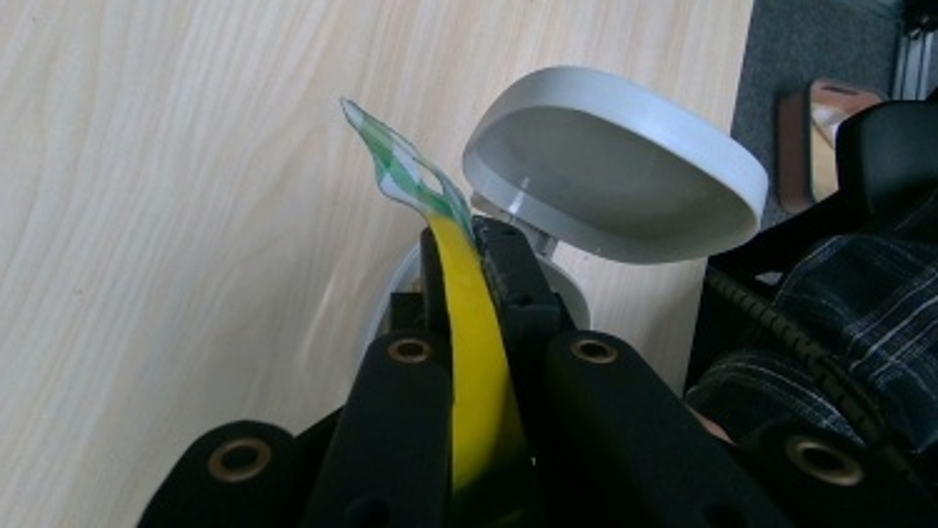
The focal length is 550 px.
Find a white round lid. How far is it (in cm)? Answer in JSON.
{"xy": [594, 158], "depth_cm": 15.4}
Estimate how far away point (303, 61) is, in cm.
29.3
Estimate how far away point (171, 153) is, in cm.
27.3
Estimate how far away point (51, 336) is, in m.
0.252
